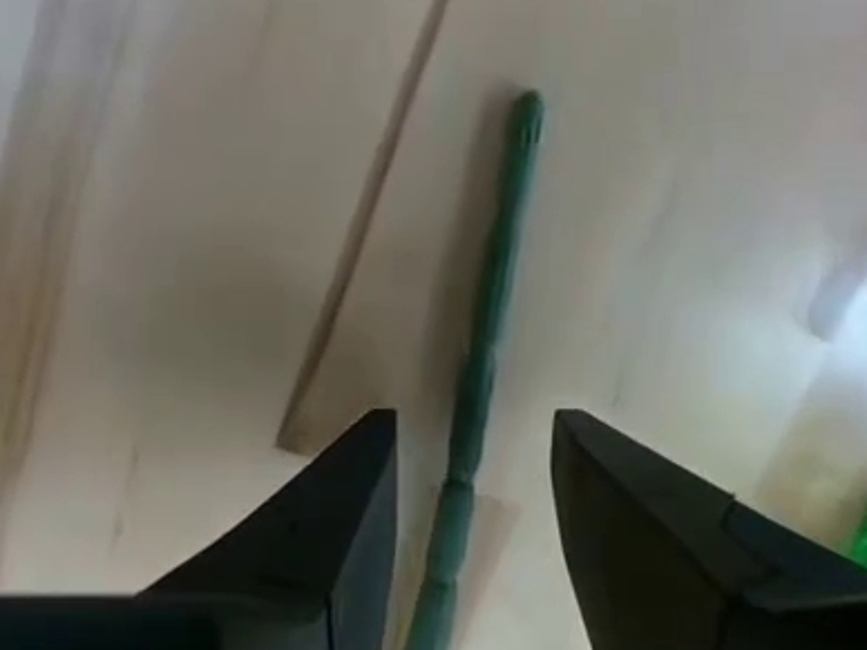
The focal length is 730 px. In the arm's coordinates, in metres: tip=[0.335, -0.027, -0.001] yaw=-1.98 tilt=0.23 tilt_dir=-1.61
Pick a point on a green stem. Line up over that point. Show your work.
Green stem: pixel (474, 376)
Spot straight below the gripper: (479, 430)
Gap right in the picture: about -0.002 m
Gap up in the picture: about 0.009 m
Picture right, in the arm's axes = (cos(yaw), sin(yaw)) = (cos(-1.98), sin(-1.98)) = (-0.398, -0.917)
Picture up, in the arm's axes = (-sin(yaw), cos(yaw)) = (0.917, -0.398)
Move = gap right * picture right + gap up * picture up = -0.002 * (-0.398, -0.917) + 0.009 * (0.917, -0.398) = (0.009, -0.002) m
Goal = tip + move = (0.335, -0.027) + (0.009, -0.002) = (0.344, -0.029) m
Distance to move = sqrt(0.009^2 + (-0.002)^2) = 0.009 m
Already lined up (within 0.02 m)? 0.009 < 0.02, so yes
